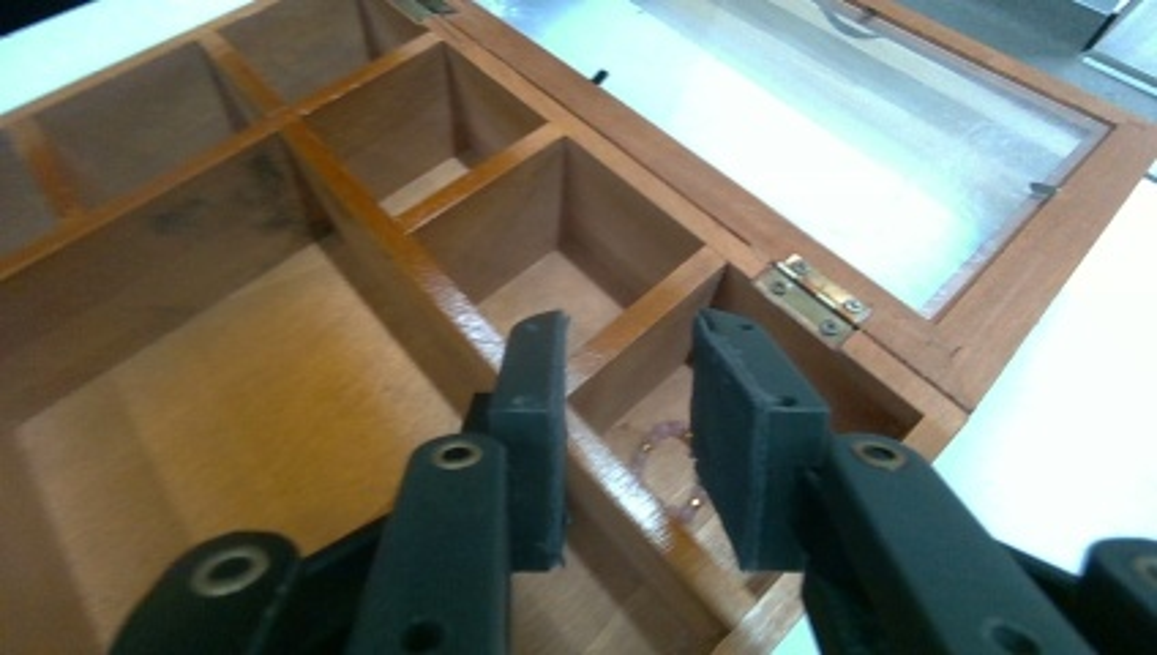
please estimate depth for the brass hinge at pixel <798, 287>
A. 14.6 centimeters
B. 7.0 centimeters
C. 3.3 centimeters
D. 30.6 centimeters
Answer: A
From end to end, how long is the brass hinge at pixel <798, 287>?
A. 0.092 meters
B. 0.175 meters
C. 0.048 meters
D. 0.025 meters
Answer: D
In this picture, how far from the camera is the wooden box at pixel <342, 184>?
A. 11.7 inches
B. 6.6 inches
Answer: B
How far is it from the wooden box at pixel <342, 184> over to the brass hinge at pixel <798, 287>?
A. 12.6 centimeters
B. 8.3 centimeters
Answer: A
